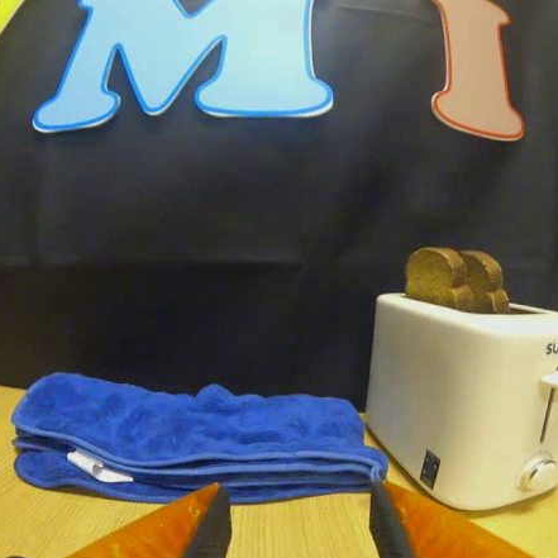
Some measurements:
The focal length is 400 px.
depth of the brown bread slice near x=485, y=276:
31.5 cm.
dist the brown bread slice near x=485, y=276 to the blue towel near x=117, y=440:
34.3 cm.
